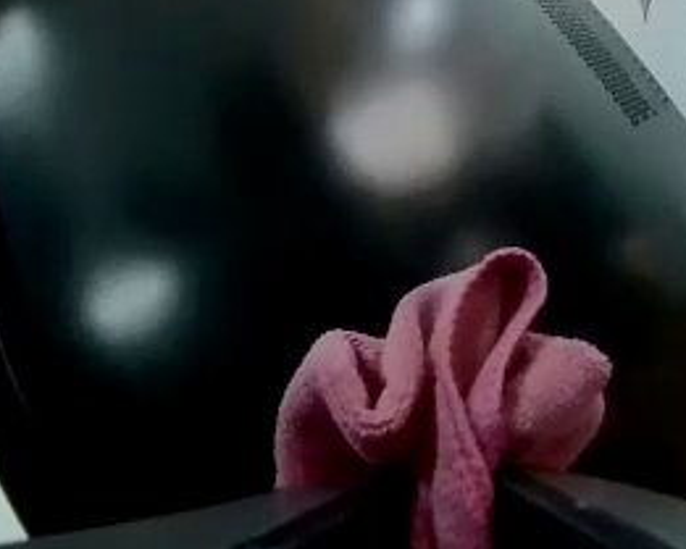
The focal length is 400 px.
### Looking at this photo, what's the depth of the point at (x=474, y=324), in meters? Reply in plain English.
The distance from the camera to the point at (x=474, y=324) is 0.108 m.

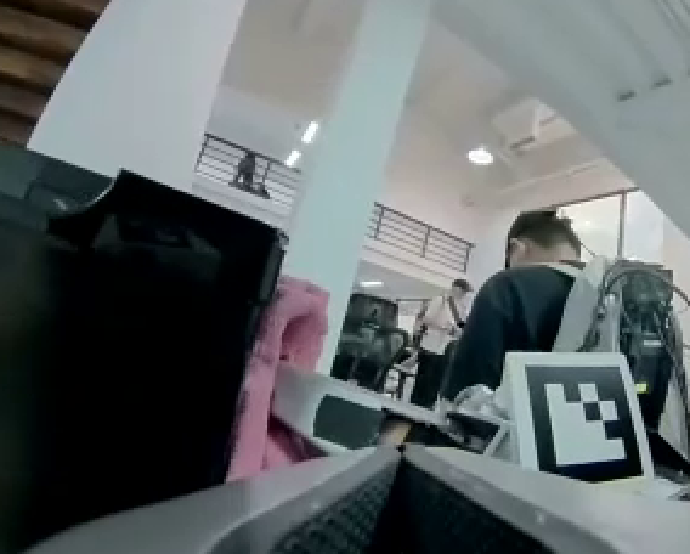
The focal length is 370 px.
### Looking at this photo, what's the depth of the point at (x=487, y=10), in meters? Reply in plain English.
The distance from the camera to the point at (x=487, y=10) is 1.395 m.

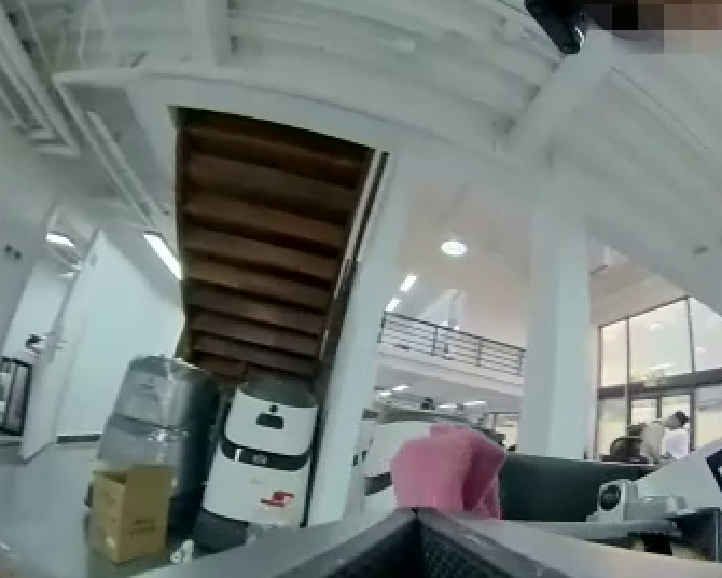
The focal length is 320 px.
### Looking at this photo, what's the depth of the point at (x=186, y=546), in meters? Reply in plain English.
The distance from the camera to the point at (x=186, y=546) is 1.251 m.

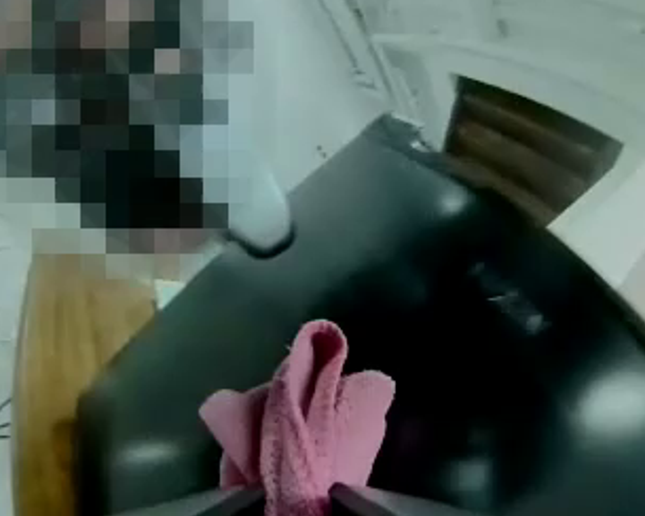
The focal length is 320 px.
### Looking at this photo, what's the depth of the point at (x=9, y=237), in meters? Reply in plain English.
The distance from the camera to the point at (x=9, y=237) is 1.250 m.

